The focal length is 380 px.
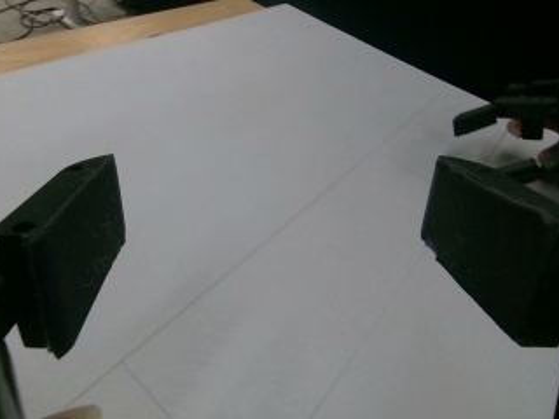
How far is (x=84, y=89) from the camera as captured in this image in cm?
35.4

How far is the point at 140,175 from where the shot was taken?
0.960 feet

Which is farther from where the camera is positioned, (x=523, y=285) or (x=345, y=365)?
(x=345, y=365)

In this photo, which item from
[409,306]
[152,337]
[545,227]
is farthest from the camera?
[409,306]

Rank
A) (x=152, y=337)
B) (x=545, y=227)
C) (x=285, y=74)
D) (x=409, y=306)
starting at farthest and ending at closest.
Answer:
(x=285, y=74)
(x=409, y=306)
(x=152, y=337)
(x=545, y=227)

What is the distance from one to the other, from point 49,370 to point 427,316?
23.2cm

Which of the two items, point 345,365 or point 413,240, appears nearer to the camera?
point 345,365

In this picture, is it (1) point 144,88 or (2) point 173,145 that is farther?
(1) point 144,88

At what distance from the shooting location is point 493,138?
47.2 cm

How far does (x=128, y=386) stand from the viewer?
0.621 ft

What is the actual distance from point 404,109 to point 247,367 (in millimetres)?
379

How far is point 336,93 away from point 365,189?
16.8cm

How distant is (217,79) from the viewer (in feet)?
1.39

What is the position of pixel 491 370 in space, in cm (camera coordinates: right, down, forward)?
(13.3, 10.2, 24.9)

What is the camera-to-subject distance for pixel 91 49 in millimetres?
452

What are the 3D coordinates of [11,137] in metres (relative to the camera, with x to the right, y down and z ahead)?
(-0.217, -0.059, 0.289)

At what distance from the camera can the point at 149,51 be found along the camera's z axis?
0.43 m

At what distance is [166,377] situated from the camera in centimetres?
19.7

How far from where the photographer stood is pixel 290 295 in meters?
0.25

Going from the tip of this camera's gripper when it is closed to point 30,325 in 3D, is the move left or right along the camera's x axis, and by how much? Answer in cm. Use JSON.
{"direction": "left", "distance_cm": 4.3}

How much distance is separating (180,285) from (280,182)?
130 millimetres

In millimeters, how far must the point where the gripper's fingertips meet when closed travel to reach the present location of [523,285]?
63

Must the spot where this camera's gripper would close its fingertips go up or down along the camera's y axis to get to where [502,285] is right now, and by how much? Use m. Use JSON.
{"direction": "down", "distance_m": 0.020}

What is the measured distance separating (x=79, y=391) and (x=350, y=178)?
0.871 feet

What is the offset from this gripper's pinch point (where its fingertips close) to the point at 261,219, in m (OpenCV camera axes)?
(-0.011, 0.012, 0.183)

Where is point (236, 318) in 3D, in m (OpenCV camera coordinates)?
(-0.026, 0.067, 0.230)

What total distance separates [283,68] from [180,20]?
21.1 centimetres
